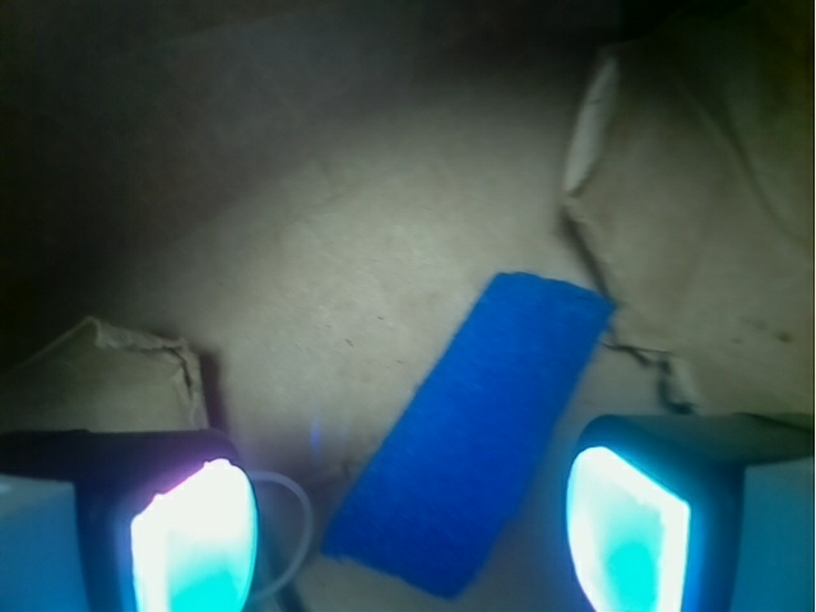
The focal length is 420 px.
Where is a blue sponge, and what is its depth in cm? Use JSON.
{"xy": [426, 510], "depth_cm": 8.1}
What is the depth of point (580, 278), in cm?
10.0
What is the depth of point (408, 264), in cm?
10.5
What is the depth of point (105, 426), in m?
0.103
